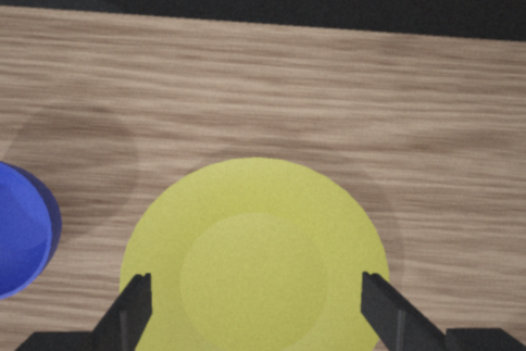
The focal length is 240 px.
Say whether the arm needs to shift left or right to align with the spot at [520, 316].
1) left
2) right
2
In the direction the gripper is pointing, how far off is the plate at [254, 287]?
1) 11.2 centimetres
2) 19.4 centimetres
1
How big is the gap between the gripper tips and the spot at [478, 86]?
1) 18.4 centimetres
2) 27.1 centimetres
2
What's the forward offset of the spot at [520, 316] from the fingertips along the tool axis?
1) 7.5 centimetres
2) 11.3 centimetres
2
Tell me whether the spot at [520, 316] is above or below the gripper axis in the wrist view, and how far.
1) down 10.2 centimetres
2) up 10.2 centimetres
1
